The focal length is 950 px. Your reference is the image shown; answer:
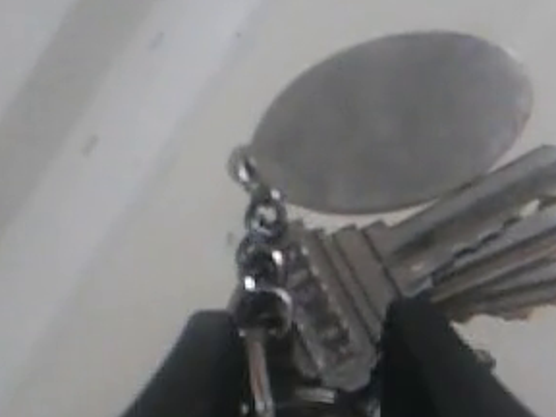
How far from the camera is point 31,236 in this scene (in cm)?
24.0

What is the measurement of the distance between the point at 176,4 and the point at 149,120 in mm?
30

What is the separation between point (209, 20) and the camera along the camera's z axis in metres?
0.234

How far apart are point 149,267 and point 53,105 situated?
0.164 ft

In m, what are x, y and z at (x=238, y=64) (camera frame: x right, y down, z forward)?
(-0.010, -0.035, 0.230)

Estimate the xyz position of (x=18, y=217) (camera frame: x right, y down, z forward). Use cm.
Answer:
(-6.6, 0.2, 24.2)

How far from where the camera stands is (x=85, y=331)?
0.763ft

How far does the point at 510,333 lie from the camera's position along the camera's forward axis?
205 millimetres

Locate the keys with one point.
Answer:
(458, 246)

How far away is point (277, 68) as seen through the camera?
0.747 feet

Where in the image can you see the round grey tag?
(400, 126)

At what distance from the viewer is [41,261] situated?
9.39 inches

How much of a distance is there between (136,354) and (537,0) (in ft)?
0.406

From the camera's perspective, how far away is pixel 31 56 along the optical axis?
247 millimetres

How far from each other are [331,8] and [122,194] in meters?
0.068

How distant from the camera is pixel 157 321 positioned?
22.8cm
